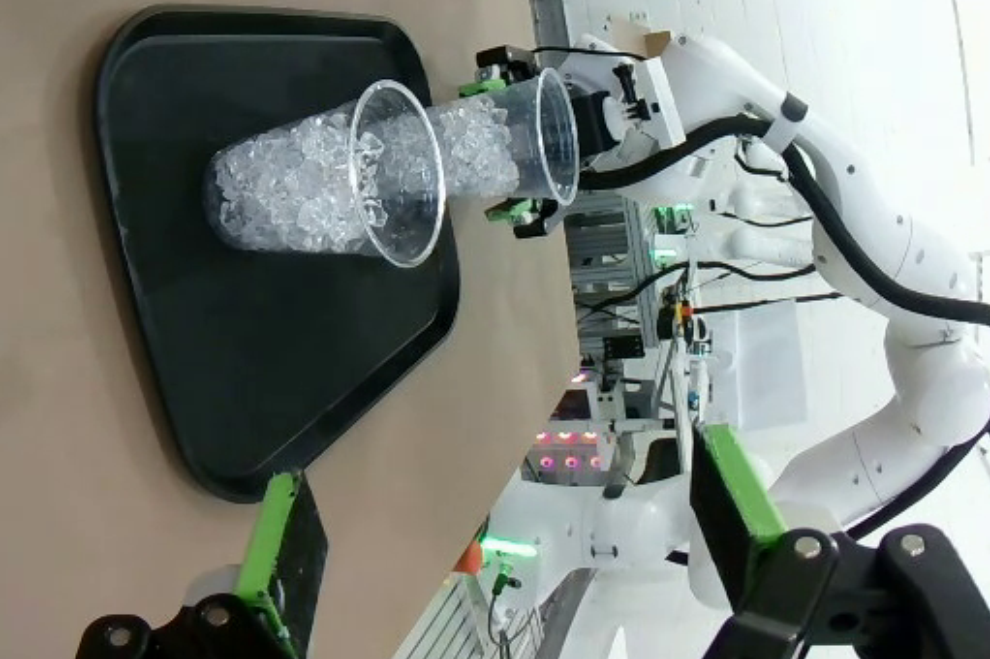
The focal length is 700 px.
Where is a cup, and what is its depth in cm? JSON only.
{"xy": [347, 179], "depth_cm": 32.1}
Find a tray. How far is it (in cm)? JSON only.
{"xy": [276, 347], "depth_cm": 40.3}
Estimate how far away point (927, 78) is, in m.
3.27
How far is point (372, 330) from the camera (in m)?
0.51
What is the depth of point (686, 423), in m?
2.54
